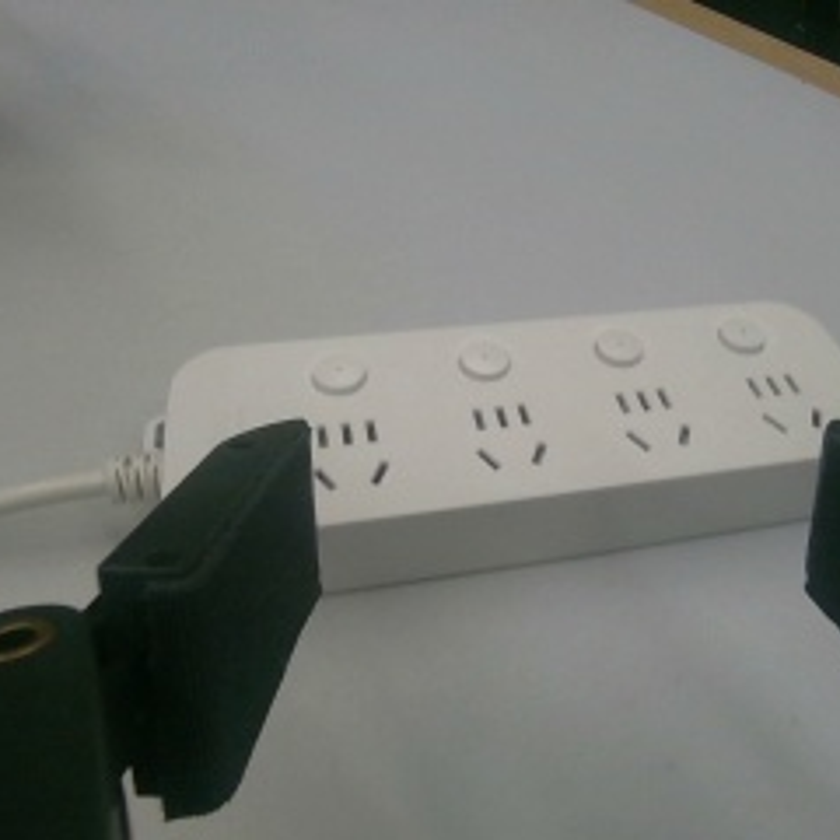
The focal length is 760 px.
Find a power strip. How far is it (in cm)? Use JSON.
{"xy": [526, 442], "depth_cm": 20.5}
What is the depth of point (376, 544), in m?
0.191
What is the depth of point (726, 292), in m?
0.316
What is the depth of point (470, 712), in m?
0.186
